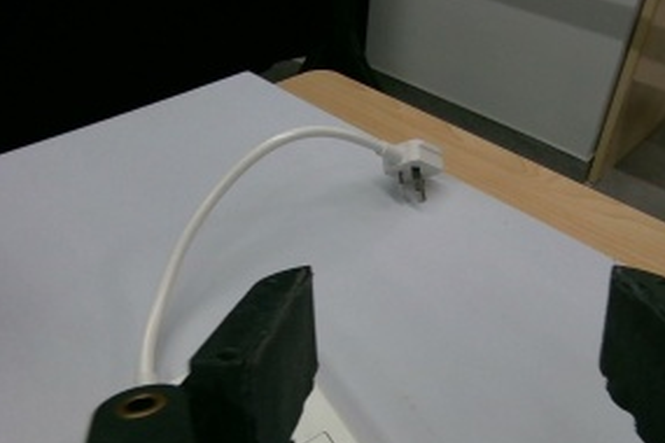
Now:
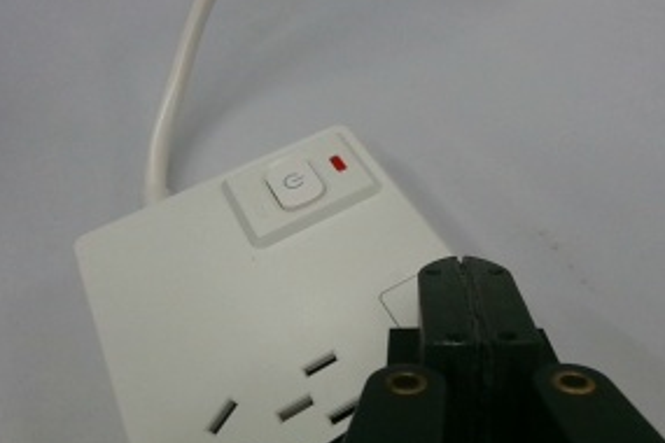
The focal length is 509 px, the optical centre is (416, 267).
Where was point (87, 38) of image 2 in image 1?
[90, 247]
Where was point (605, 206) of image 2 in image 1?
[446, 377]
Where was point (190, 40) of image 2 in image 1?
[176, 267]
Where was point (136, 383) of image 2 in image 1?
out of view
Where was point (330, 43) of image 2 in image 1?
[271, 255]
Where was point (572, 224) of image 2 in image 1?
[425, 391]
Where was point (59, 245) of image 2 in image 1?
[74, 413]
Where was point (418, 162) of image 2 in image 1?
[329, 347]
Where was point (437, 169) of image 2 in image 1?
[341, 352]
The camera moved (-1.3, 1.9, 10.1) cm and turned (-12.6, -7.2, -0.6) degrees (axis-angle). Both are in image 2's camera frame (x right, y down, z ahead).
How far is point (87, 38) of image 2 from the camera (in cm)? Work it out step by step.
Match in image 1: (90, 247)
Lens distortion: small
With the camera's turn undone = (90, 247) rotated by (12.6, 7.2, 0.6) degrees = (166, 134)
Parallax in y = 134 - 38 = 96 px
Pixels from centre = 134 - 267 = -133 px
Depth = (focal length × move down - pixels from centre × move ahead) / parallax = (509 × 1.9 - (-133) × 10.1) / 96 = (967.1 - (-1343.3)) / 96 = 2310.4 / 96 = 24.1 cm
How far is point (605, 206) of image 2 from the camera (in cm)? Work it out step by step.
Match in image 1: (446, 377)
Lens distortion: small
With the camera's turn undone = (446, 377) rotated by (12.6, 7.2, 0.6) degrees = (509, 265)
Parallax in x = 509 - 605 = -96 px
Pixels from centre = 509 - 416 = 93 px
Depth = (focal length × move right - pixels from centre × move ahead) / parallax = (509 × (-1.3) - 93 × 10.1) / (-96) = (-661.7 - 939.3) / (-96) = -1601 / (-96) = 16.7 cm
